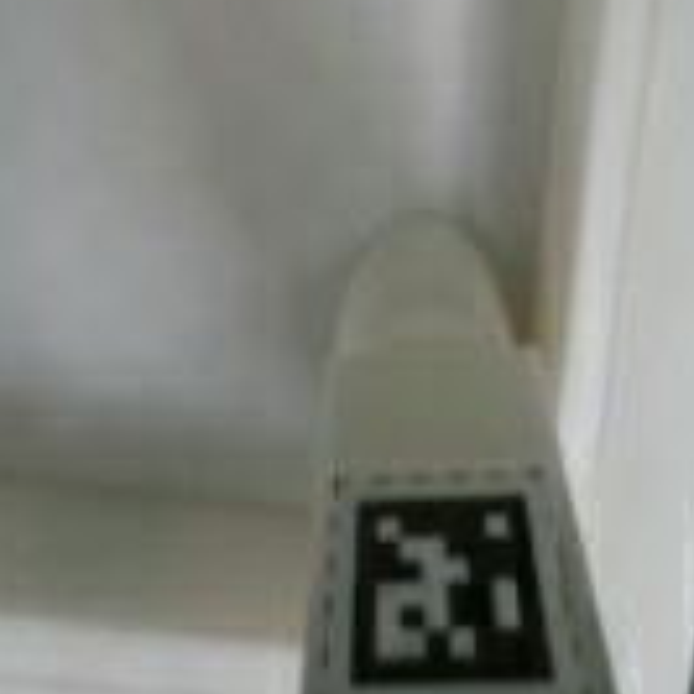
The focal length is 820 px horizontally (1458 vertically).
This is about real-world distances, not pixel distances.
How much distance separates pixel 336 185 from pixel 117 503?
0.178ft

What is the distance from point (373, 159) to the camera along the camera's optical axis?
0.148 meters

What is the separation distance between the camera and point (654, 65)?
0.380 ft

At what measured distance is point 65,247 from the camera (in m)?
0.153

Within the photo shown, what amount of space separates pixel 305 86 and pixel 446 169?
2.6cm

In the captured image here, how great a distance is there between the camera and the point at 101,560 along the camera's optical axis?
0.149 m

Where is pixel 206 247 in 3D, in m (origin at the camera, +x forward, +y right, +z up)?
(0.152, -0.025, 0.010)

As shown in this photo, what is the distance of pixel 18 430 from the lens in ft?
0.525

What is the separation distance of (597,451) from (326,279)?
0.052m

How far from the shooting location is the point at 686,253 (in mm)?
121

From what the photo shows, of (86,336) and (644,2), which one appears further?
(86,336)

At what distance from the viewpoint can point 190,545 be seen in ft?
0.502

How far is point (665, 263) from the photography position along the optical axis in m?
0.122

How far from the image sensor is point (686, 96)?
0.381 ft

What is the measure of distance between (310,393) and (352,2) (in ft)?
0.136

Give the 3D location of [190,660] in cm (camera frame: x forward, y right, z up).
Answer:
(13.9, -2.6, -3.0)

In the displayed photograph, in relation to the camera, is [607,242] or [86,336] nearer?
[607,242]

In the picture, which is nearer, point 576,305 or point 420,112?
point 576,305

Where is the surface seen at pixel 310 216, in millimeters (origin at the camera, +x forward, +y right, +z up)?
(150, -7, 13)

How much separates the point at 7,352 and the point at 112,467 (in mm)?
22

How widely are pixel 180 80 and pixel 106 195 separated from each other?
18 millimetres
